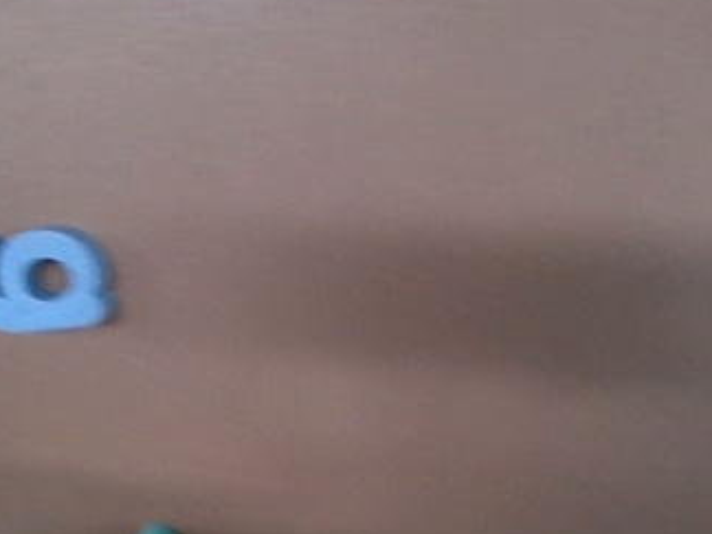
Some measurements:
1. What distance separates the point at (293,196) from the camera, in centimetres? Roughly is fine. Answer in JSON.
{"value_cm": 20}
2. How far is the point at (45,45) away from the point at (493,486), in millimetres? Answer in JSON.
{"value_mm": 148}
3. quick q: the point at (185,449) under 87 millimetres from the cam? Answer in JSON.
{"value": false}
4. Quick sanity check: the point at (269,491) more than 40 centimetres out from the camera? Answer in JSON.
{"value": false}
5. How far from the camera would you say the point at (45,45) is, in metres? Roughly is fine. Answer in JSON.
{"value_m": 0.19}
